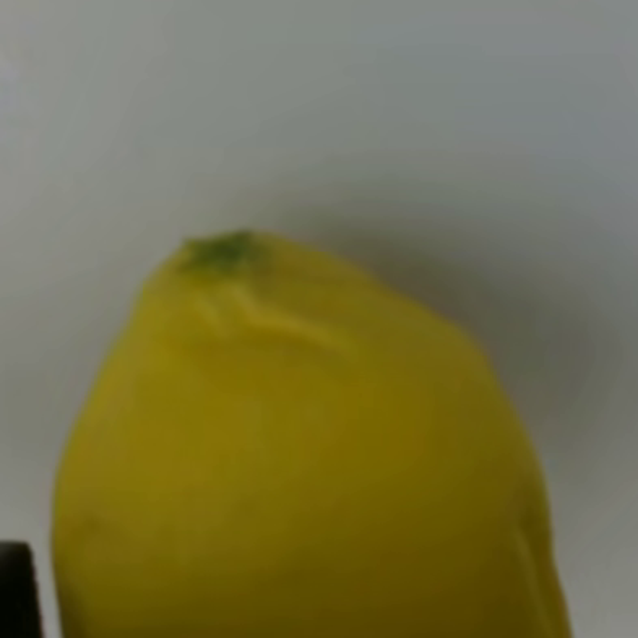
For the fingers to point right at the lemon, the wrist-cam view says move up.
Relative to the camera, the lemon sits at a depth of 4.0 in.
